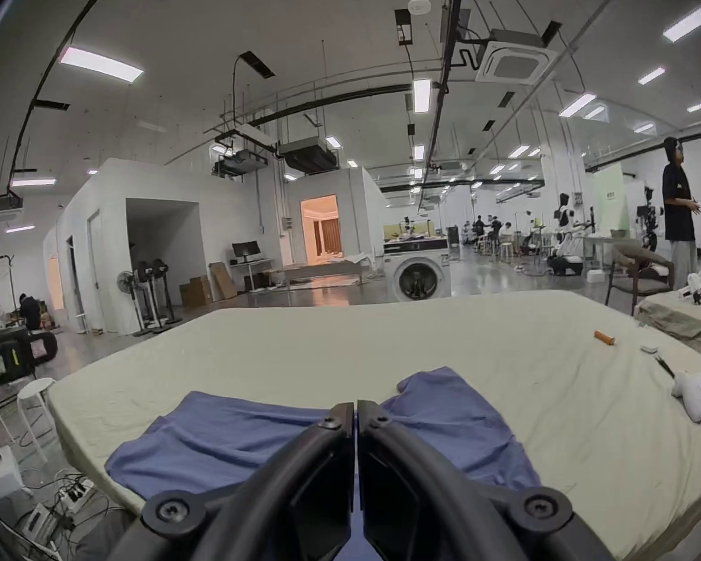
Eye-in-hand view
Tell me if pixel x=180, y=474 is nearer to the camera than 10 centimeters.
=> No.
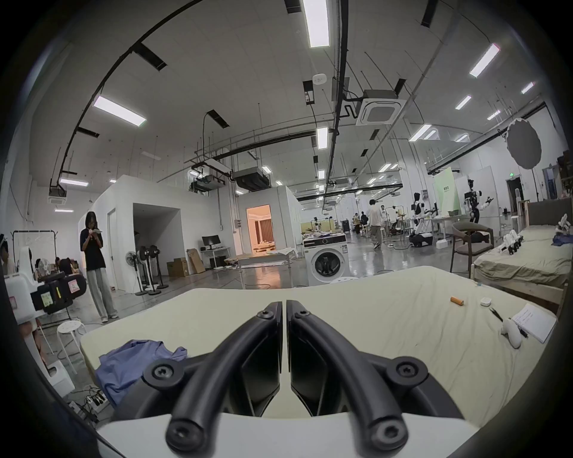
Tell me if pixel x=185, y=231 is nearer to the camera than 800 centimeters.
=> Yes.
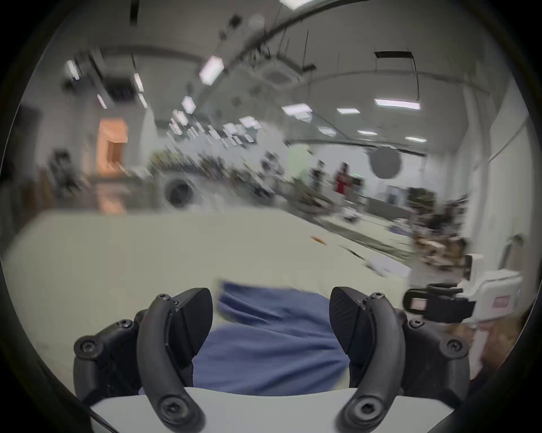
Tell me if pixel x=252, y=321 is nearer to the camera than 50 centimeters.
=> Yes.
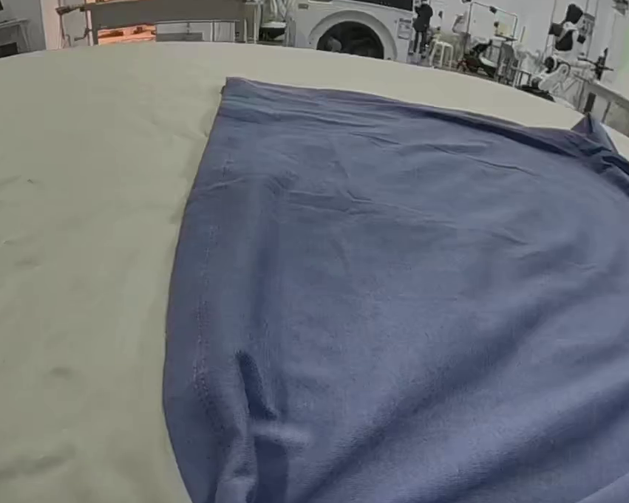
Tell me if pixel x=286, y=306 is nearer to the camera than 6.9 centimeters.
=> No.
